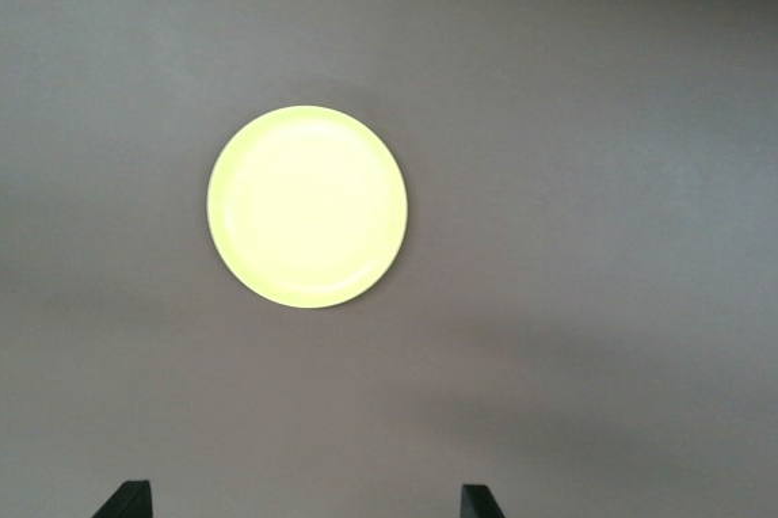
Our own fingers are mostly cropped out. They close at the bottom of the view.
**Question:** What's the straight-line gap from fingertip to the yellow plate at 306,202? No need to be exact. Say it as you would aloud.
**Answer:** Thirty-seven centimetres

